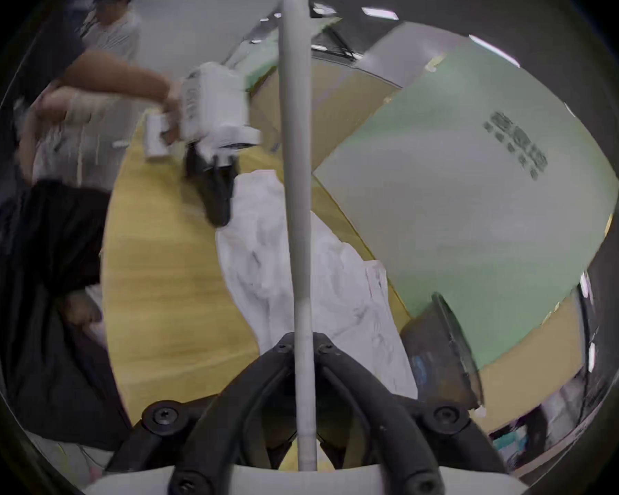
Input: What distance separates the spot at <275, 134> from the camera? [inches] Reply in plain English.
Output: The distance from the camera to the spot at <275, 134> comes out to 46.2 in.
Input: What distance separates the spot at <429, 290> from the camera? [inches] Reply in plain English.
Output: The distance from the camera to the spot at <429, 290> comes out to 23.9 in.
Input: What distance separates the spot at <417, 149> from the camera? [inches] Reply in plain English.
Output: The distance from the camera to the spot at <417, 149> comes out to 25.8 in.
Input: What distance separates the spot at <171, 380> from the camera? [inches] Reply in plain English.
Output: The distance from the camera to the spot at <171, 380> comes out to 4.5 in.
